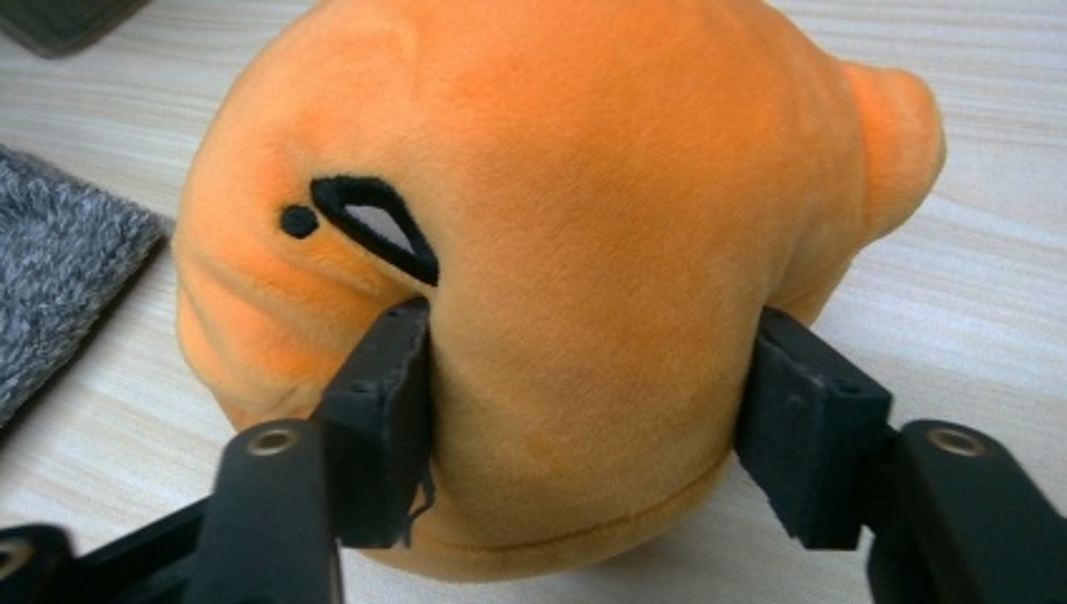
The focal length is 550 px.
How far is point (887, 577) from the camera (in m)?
0.067
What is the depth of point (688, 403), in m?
0.077
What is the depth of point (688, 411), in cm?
7.7
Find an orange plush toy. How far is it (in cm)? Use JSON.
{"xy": [554, 252], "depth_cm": 6.7}
